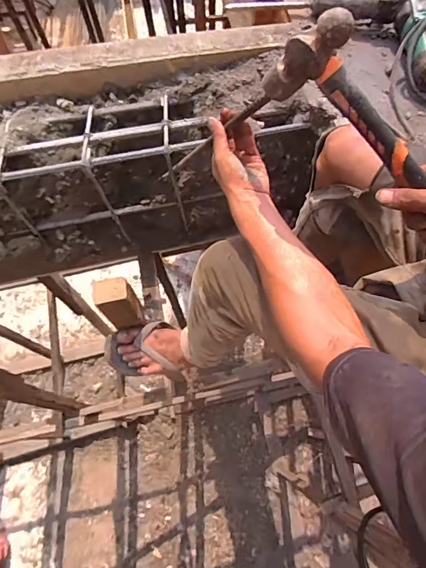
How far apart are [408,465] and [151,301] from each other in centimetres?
79.4

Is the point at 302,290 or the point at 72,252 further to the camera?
the point at 72,252

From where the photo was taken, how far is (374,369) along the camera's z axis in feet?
1.113

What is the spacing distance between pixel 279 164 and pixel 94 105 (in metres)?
0.392

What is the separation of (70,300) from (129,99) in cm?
161.7

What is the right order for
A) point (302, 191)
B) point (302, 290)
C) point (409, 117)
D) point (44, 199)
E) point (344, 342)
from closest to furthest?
point (344, 342) → point (302, 290) → point (409, 117) → point (44, 199) → point (302, 191)

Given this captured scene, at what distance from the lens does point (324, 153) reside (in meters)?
0.596

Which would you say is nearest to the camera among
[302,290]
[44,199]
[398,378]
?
[398,378]

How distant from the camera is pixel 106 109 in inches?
30.21

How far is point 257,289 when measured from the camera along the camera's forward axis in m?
0.536

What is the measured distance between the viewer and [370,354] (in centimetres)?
36.8

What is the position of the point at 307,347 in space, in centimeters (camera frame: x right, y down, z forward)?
(9.8, 6.5, 42.5)

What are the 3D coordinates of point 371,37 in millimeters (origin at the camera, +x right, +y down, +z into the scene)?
(337, -524, 792)

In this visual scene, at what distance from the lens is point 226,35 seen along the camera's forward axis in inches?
29.66

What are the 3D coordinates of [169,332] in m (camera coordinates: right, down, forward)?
(-0.096, 0.107, 0.954)

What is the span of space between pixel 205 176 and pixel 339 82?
49.5cm

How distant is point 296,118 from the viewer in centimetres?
75.3

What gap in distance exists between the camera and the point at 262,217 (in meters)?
0.521

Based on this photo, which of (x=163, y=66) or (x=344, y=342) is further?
(x=163, y=66)

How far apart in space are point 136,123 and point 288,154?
0.316 meters

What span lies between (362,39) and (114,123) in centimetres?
54.3

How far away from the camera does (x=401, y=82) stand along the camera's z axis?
0.751 metres

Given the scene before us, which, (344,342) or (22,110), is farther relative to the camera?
(22,110)
